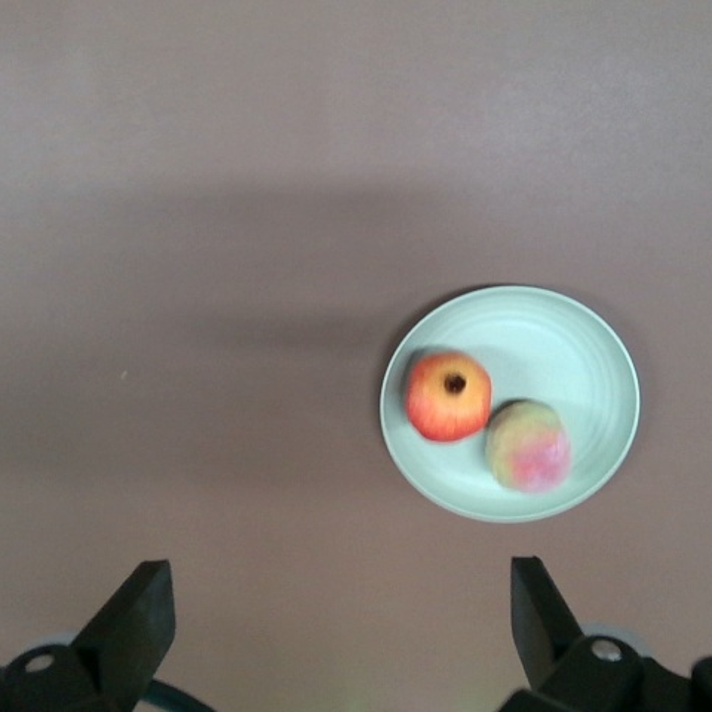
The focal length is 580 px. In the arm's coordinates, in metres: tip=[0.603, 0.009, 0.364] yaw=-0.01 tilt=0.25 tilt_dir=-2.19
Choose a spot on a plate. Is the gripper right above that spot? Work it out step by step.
Plate: at (546, 349)
Where the gripper would land: (422, 297)
Gap right in the image ≈ 0.110 m
Gap up in the image ≈ -0.044 m
Image right, in the arm's axes = (cos(yaw), sin(yaw)) = (cos(-0.01), sin(-0.01)) = (1.000, -0.010)
Image up, in the arm's axes = (-sin(yaw), cos(yaw)) = (0.010, 1.000)
Move = gap right × image right + gap up × image up = 0.110 × (1.000, -0.010) + (-0.044) × (0.010, 1.000) = (0.110, -0.045) m
Goal = tip + move = (0.603, 0.009) + (0.110, -0.045) = (0.713, -0.036) m
Distance to move = √(0.110² + (-0.045)²) = 0.119 m
Lined up (within 0.02 m)? 0.119 ≥ 0.02, so no
